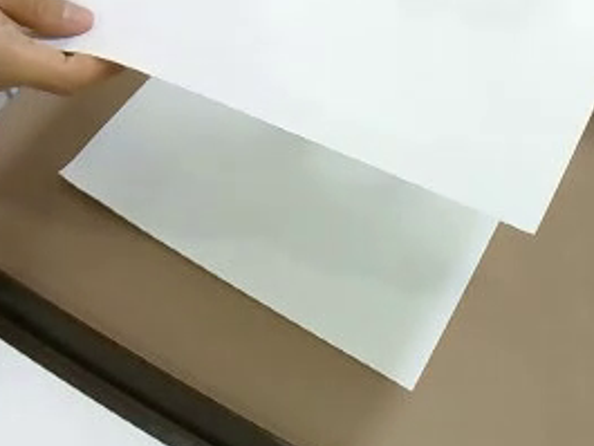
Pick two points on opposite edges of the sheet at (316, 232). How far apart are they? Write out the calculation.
Real size: about 29.3 cm
Endpoints: (109, 123), (454, 306)
Size in the image = sqrt((454 - 109)^2 + (306 - 123)^2) = 391 px
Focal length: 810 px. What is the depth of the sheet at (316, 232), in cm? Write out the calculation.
Distance from the camera = focal length * real size / size in the image = 810 * 29.3 / 391 = 60.7 cm
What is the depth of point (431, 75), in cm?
44.2
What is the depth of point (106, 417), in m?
0.485
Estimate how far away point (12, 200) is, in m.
0.544
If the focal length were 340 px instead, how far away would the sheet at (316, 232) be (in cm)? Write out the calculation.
Distance from the camera = focal length * real size / size in the image = 340 * 29.3 / 391 = 25.5 cm
